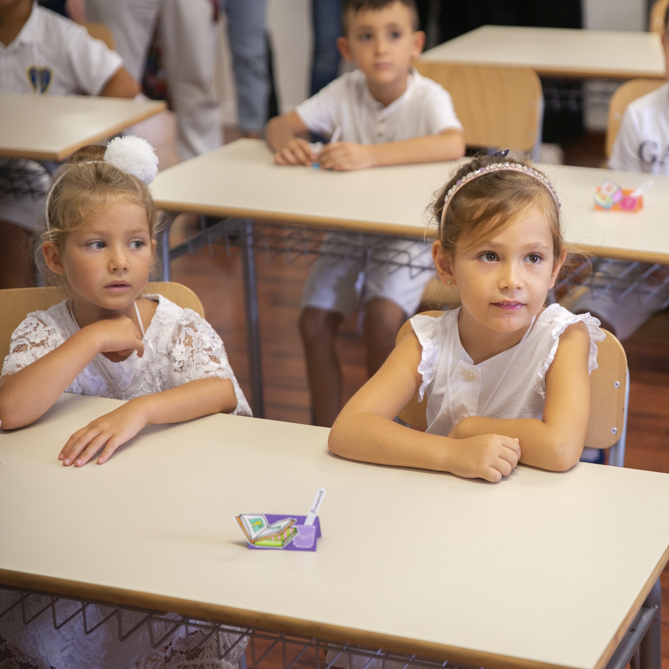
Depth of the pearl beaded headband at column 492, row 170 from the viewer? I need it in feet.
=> 5.4 ft
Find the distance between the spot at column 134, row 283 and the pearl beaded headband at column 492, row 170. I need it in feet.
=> 1.5 ft
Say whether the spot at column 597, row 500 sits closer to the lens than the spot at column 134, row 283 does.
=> Yes
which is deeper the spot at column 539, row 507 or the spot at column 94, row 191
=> The spot at column 94, row 191
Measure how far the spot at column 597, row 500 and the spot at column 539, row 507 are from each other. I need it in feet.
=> 0.2 ft
